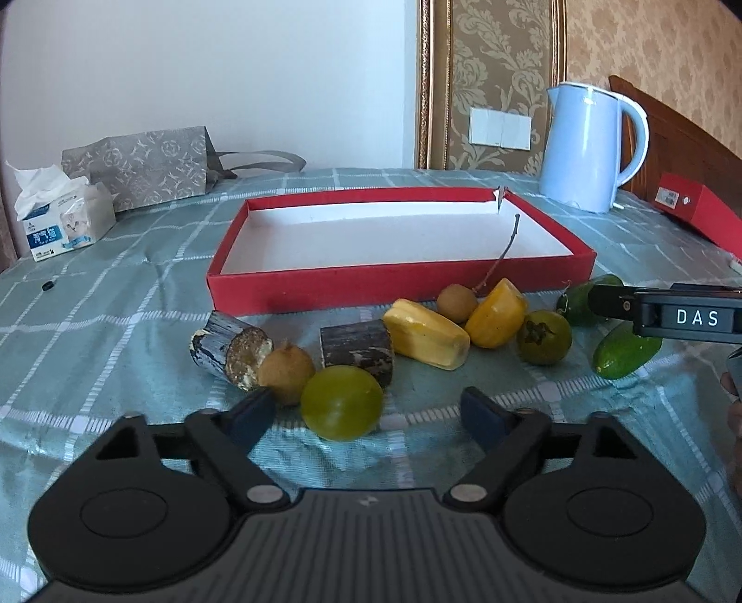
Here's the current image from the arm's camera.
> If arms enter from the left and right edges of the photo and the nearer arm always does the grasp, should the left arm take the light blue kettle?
no
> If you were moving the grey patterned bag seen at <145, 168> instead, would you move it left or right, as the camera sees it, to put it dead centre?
right
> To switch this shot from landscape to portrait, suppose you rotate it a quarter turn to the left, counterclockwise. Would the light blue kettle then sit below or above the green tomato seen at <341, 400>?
above
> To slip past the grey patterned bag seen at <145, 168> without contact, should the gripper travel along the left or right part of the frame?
right
